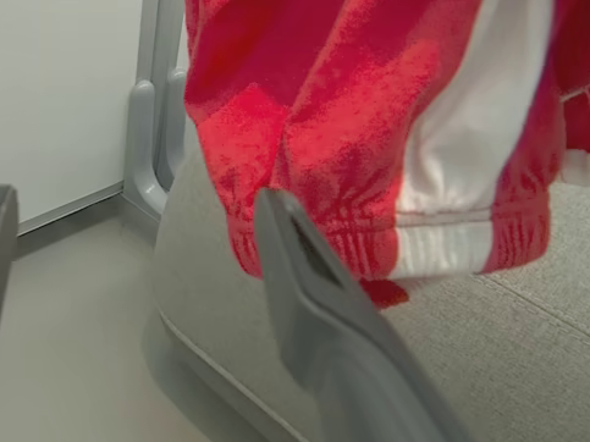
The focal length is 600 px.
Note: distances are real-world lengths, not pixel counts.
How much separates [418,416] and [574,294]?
39.2cm

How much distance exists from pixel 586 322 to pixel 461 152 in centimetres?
31.8

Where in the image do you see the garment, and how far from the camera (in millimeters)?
[436,22], 141 millimeters

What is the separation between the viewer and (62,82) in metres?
0.659

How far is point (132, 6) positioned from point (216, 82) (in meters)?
0.592

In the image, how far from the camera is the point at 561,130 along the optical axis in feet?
0.533

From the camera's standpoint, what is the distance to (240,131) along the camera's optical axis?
17.0 cm

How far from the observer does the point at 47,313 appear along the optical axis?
2.327 feet

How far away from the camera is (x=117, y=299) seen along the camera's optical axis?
759 mm

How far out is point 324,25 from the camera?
0.160 meters

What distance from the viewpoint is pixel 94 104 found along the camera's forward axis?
28.48 inches

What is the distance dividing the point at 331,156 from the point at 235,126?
0.122ft

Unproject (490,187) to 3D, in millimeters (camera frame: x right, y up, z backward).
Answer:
(43, 8, -152)

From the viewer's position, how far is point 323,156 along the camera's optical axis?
14.7 cm

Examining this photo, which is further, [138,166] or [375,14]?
[138,166]

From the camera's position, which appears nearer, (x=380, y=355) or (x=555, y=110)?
(x=380, y=355)

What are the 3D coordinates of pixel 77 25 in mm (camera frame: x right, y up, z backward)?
(-242, 228, -638)

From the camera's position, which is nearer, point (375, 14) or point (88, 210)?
point (375, 14)
